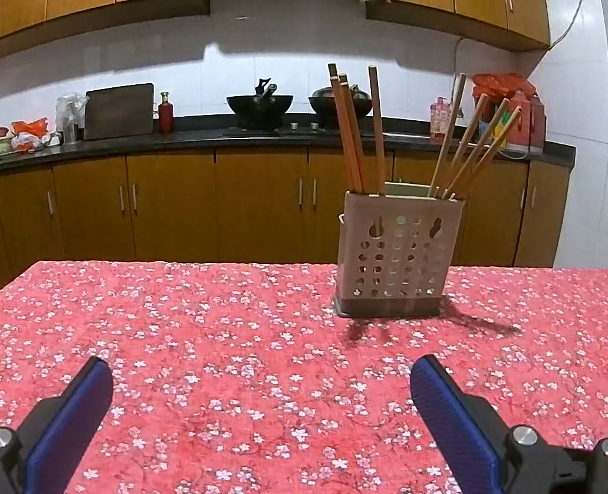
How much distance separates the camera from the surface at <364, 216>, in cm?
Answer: 37.1 cm
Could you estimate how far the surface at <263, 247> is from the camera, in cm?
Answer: 159.8 cm
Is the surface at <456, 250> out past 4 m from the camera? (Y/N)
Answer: N
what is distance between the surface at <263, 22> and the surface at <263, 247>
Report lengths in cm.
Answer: 128.5 cm
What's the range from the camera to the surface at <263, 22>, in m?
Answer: 1.765 m
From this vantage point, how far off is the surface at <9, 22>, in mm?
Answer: 1178 mm
